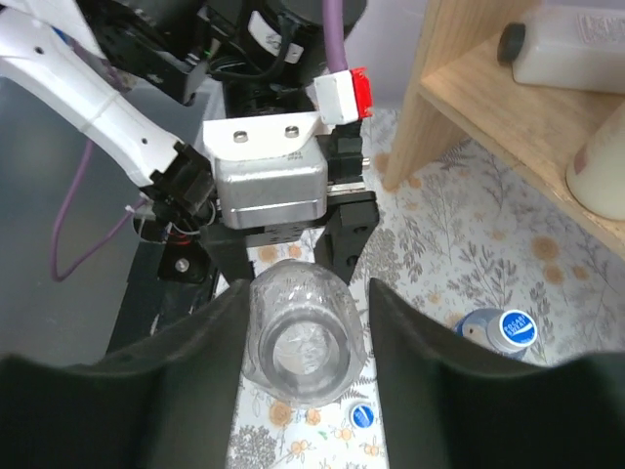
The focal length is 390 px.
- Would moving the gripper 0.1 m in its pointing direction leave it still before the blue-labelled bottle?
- No.
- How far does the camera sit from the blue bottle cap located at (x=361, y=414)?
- 0.449 m.
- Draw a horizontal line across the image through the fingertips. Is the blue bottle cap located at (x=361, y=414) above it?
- No.
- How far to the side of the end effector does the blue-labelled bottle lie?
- 0.151 m right.
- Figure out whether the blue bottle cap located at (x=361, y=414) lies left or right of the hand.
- Right.
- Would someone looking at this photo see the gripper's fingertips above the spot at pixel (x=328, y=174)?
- No.
